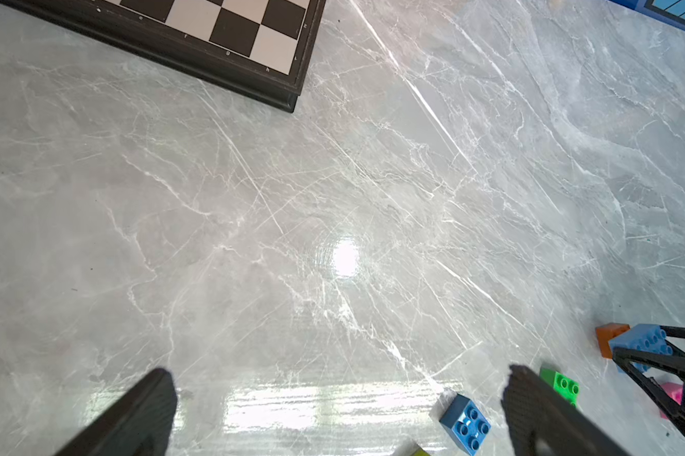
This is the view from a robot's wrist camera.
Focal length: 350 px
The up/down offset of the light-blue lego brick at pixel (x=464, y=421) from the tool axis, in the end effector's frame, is 23.1 cm down.
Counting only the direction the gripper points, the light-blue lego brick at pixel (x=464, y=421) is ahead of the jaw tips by 13.0 cm.
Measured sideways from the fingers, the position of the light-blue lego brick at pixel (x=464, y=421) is 11.2 cm to the right.
